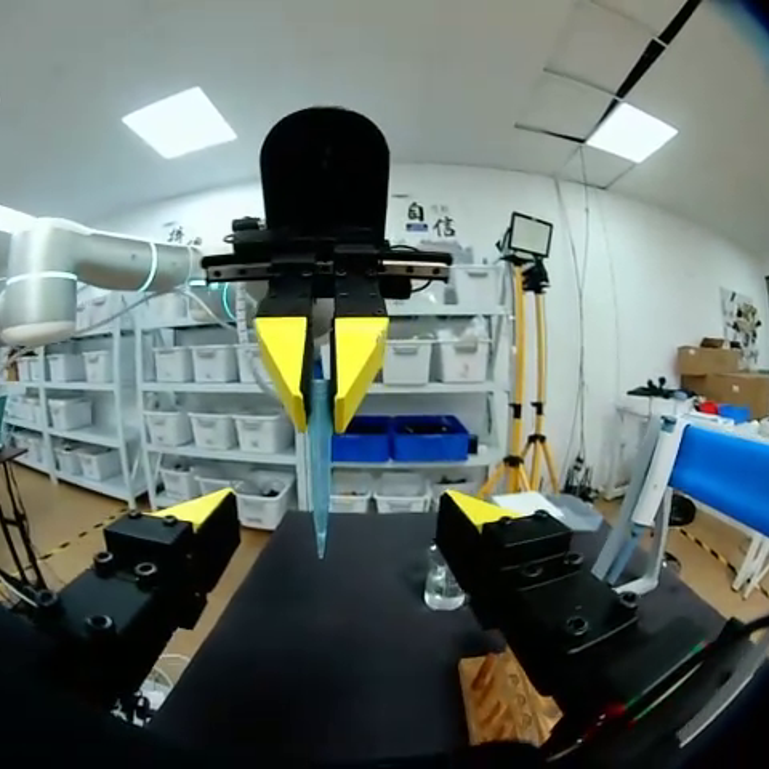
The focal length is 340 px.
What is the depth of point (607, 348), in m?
2.082
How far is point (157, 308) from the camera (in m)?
2.028
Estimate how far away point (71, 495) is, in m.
2.080
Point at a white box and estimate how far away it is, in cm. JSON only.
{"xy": [213, 361], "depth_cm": 199.6}
